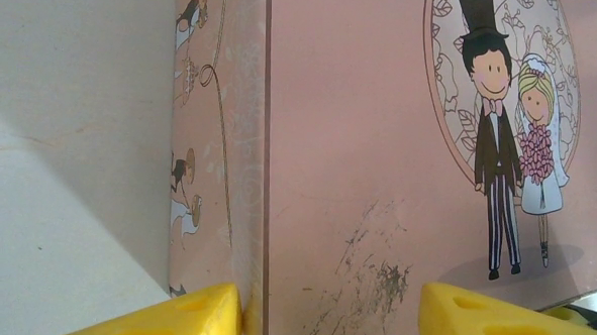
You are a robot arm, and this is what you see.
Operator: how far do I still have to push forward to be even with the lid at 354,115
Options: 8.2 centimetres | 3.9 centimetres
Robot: 3.9 centimetres
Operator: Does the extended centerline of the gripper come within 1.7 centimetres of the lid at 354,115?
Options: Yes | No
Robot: No
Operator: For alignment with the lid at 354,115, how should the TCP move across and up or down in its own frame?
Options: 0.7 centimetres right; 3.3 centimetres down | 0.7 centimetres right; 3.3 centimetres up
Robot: 0.7 centimetres right; 3.3 centimetres up
